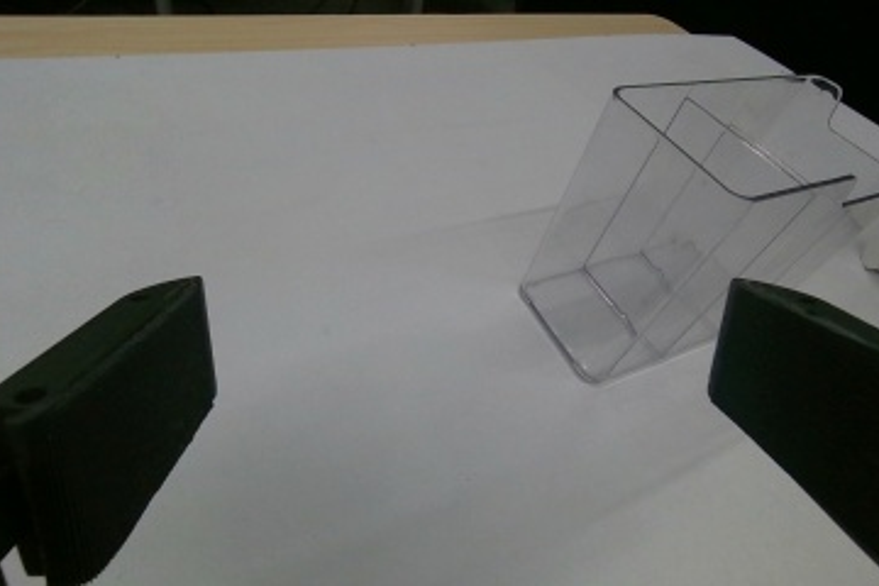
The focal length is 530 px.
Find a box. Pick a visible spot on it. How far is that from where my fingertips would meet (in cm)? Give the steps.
Where the fingertips would meet: pixel (472, 328), depth ≈ 11.4 cm
Box: pixel (701, 260), depth ≈ 16.8 cm
Ahead = object depth - fingertip depth = 16.8 - 11.4 = 5.4 cm
Right of the fingertips ≈ 7.8 cm
Down from the fingertips ≈ -1.8 cm
Distance = sqrt(ahead^2 + right^2 + down^2) = sqrt(5.4^2 + 7.8^2 + (-1.8)^2) = 9.7 cm
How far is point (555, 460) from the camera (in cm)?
19.8
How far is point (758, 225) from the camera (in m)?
0.164
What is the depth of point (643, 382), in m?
0.231
